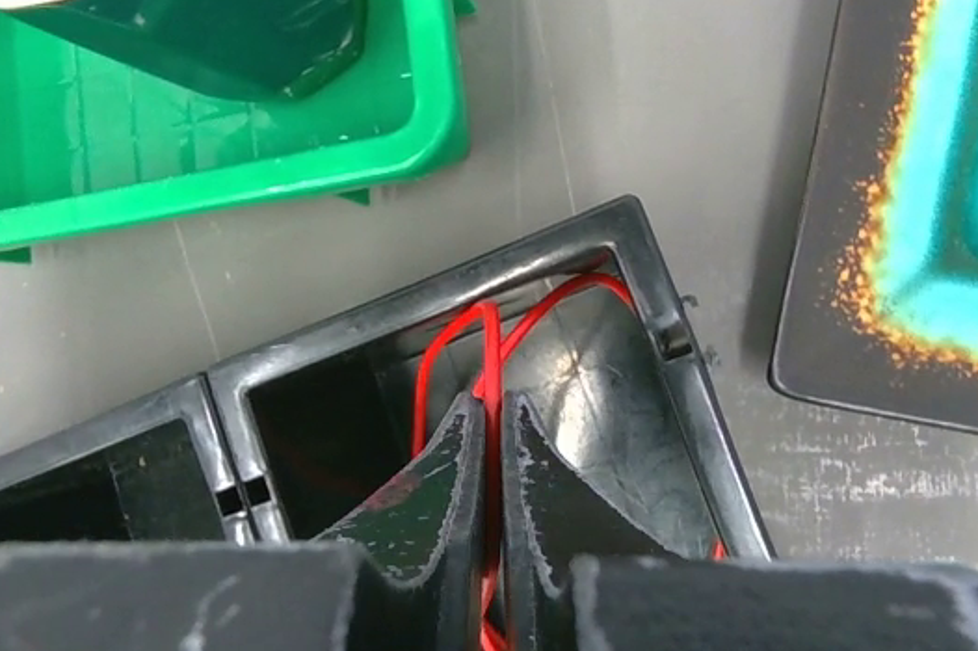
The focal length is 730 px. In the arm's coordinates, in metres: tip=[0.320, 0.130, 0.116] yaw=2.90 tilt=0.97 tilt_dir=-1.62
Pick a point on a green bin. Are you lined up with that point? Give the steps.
Green bin: pixel (51, 140)
Spot straight below the gripper: (577, 390)
Gap right in the image: about -0.218 m
Gap up in the image: about 0.100 m
Image right, in the arm's axes = (cos(yaw), sin(yaw)) = (cos(2.90), sin(2.90)) = (-0.971, 0.239)
Image up, in the arm's axes = (-sin(yaw), cos(yaw)) = (-0.239, -0.971)
Move = gap right * image right + gap up * image up = -0.218 * (-0.971, 0.239) + 0.100 * (-0.239, -0.971) = (0.188, -0.149) m
New position = tip + move = (0.320, 0.130) + (0.188, -0.149) = (0.508, -0.019) m
Distance to move = sqrt(0.188^2 + (-0.149)^2) = 0.240 m
Lined up (within 0.02 m)? 0.240 >= 0.02, so no
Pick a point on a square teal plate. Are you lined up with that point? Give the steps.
Square teal plate: pixel (947, 302)
Spot straight below the gripper: (577, 390)
Gap right in the image: about 0.110 m
Gap up in the image: about 0.027 m
Image right, in the arm's axes = (cos(yaw), sin(yaw)) = (cos(2.90), sin(2.90)) = (-0.971, 0.239)
Image up, in the arm's axes = (-sin(yaw), cos(yaw)) = (-0.239, -0.971)
Move = gap right * image right + gap up * image up = 0.110 * (-0.971, 0.239) + 0.027 * (-0.239, -0.971) = (-0.113, 0.000) m
New position = tip + move = (0.320, 0.130) + (-0.113, 0.000) = (0.207, 0.130) m
Distance to move = sqrt((-0.113)^2 + 0.000^2) = 0.113 m
Lined up (within 0.02 m)? 0.113 >= 0.02, so no
